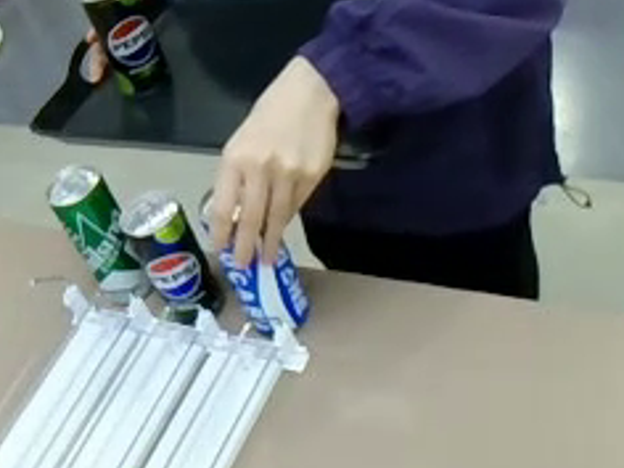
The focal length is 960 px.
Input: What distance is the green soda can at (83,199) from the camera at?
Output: 76.2 cm
